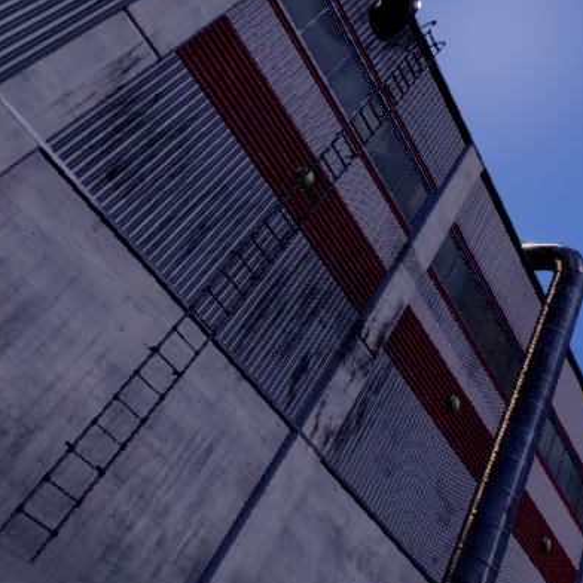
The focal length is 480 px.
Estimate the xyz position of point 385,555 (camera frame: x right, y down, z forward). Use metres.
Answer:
(2.20, 6.10, 12.38)

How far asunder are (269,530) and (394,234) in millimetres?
7136

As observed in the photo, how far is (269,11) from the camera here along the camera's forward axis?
920 cm

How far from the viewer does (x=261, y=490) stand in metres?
9.52

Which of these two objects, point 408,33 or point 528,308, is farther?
point 528,308

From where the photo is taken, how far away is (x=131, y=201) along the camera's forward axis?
7588 mm

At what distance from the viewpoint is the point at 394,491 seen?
41.1 ft

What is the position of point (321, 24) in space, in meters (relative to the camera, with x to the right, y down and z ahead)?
(0.72, -6.25, 10.37)

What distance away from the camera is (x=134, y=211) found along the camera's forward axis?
7.63 meters

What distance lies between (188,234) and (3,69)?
3726 millimetres

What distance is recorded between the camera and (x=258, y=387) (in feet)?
30.2

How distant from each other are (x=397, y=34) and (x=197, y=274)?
28.7 ft

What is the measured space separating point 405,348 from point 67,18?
10.4 m

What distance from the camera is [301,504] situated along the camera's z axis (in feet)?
34.3

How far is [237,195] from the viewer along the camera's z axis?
29.4 feet

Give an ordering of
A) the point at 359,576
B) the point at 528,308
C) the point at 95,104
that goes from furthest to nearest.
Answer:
the point at 528,308
the point at 359,576
the point at 95,104

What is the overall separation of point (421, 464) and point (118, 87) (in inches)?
455

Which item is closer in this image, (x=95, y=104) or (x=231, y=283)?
(x=95, y=104)

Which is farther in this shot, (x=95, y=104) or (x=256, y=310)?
(x=256, y=310)

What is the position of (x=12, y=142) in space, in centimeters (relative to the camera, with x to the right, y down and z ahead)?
(-385, -207, 619)

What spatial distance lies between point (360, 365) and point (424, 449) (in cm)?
375

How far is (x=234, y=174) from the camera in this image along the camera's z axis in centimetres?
887

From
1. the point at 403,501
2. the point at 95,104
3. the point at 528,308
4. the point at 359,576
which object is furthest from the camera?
the point at 528,308
